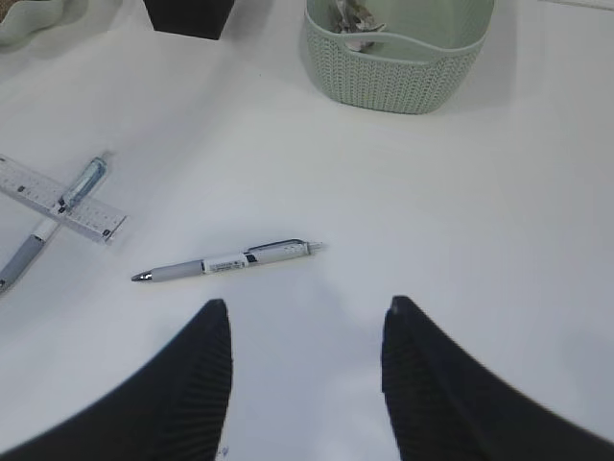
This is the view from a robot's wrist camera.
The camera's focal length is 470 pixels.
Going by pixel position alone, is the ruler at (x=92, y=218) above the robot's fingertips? Yes
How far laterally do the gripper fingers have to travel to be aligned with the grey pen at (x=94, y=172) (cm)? 17.6 left
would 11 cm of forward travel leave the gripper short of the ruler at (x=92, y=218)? Yes
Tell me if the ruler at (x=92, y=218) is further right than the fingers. No
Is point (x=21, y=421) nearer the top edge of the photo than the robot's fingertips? No
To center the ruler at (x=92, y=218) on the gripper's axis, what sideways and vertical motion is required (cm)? 17.1 left and 9.4 down
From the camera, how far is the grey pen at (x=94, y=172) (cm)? 40.9
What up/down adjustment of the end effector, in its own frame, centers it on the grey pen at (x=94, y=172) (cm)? 6.5 down
